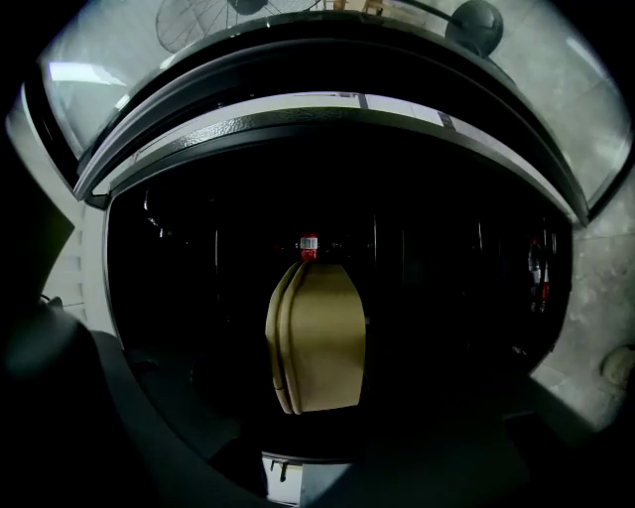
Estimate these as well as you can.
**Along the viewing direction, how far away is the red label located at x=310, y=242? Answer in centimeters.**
The depth is 28.9 centimeters.

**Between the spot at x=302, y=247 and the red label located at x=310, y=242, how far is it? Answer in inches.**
About 0.7 inches.

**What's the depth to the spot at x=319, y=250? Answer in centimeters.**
30.1 centimeters.

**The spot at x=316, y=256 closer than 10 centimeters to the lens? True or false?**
False

